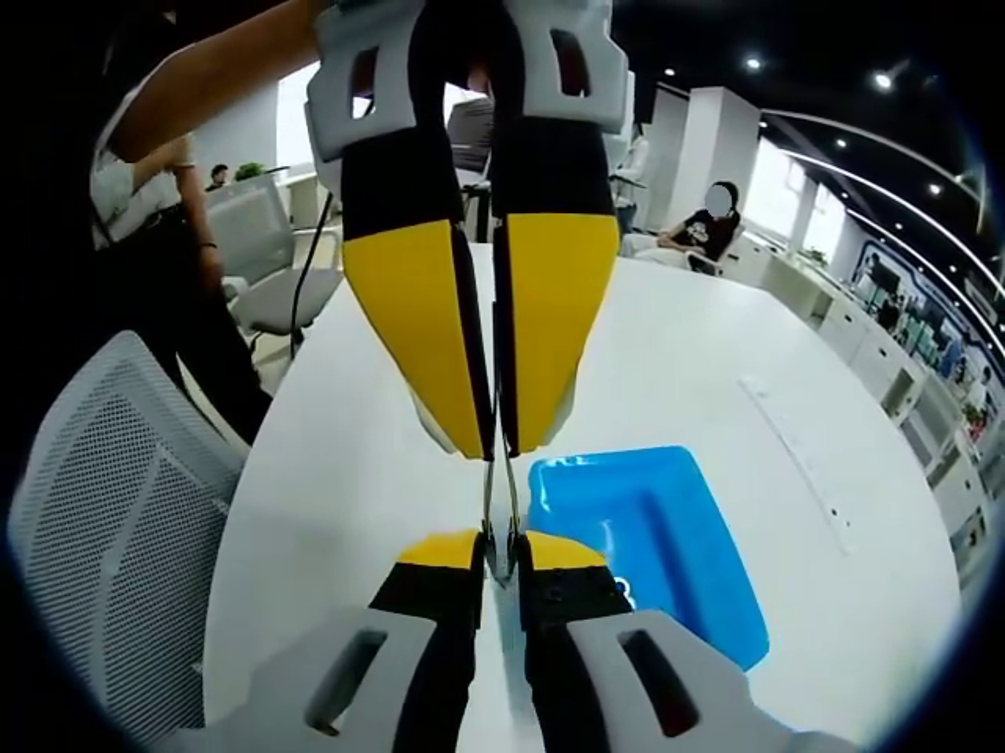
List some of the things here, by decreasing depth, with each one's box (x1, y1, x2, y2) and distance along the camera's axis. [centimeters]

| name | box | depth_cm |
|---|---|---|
| white cabinet | [278, 173, 327, 229] | 299.0 |
| white cabinet | [719, 235, 773, 287] | 247.5 |
| gray mesh chair | [207, 174, 342, 337] | 105.6 |
| blue plastic tray | [528, 447, 769, 670] | 21.3 |

